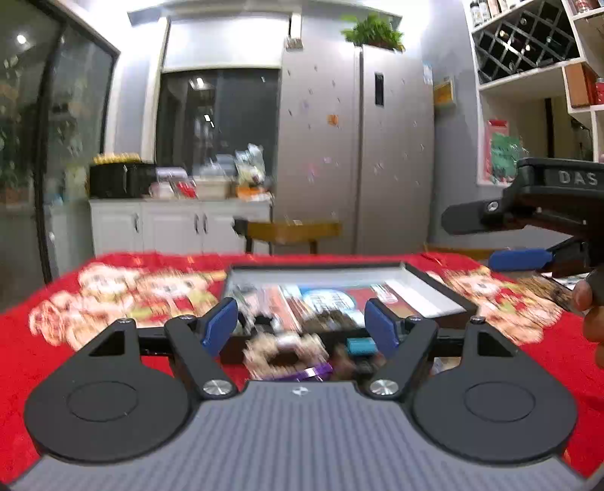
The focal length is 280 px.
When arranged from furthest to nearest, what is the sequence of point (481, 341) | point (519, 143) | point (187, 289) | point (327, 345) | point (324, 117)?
point (324, 117) → point (519, 143) → point (187, 289) → point (327, 345) → point (481, 341)

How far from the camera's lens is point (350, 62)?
1.325m

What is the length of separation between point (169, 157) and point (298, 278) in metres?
2.065

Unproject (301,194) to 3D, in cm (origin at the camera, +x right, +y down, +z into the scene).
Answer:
(-0.4, -22.1, 143.8)

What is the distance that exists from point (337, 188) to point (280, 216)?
0.332 metres

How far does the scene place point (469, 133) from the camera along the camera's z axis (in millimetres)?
1246

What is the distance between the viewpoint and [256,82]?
2.017 metres

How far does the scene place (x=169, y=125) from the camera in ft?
6.641

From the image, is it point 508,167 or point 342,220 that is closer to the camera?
point 508,167

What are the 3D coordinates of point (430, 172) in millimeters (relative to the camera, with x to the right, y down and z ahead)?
(745, -380, 1505)

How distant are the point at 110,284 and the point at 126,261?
0.134 metres

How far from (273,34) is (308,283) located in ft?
7.552

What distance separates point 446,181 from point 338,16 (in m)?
1.715

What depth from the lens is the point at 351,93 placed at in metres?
1.361

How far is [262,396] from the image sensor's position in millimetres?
57

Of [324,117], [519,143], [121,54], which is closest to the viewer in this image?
[519,143]

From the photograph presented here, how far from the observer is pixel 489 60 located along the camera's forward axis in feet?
3.236

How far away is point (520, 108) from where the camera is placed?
3.593 feet

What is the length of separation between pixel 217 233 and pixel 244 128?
89.0 centimetres

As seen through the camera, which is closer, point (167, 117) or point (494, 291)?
point (494, 291)

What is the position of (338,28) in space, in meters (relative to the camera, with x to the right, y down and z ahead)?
(0.302, -1.764, 1.897)

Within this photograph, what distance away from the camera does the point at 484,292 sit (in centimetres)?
44.1
